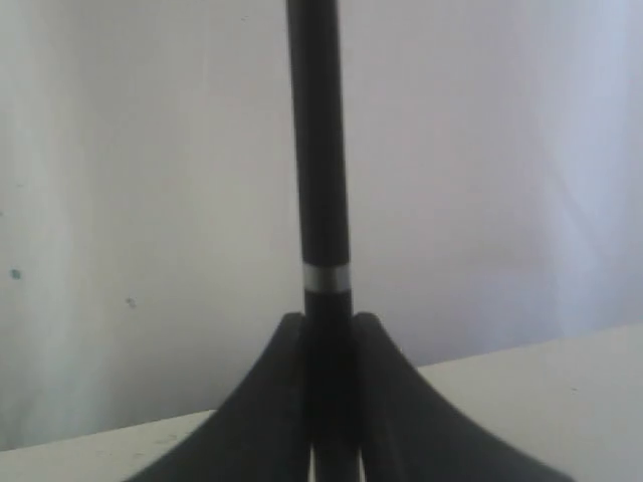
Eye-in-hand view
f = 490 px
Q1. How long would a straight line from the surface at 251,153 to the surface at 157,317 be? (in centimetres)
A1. 20.9 cm.

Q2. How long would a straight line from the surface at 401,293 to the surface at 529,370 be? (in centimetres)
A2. 15.4 cm.

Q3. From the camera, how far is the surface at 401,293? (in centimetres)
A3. 56.9 cm.

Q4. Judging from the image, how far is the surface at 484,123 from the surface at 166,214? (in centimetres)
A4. 34.4 cm.

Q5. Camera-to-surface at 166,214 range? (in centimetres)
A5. 50.8 cm.

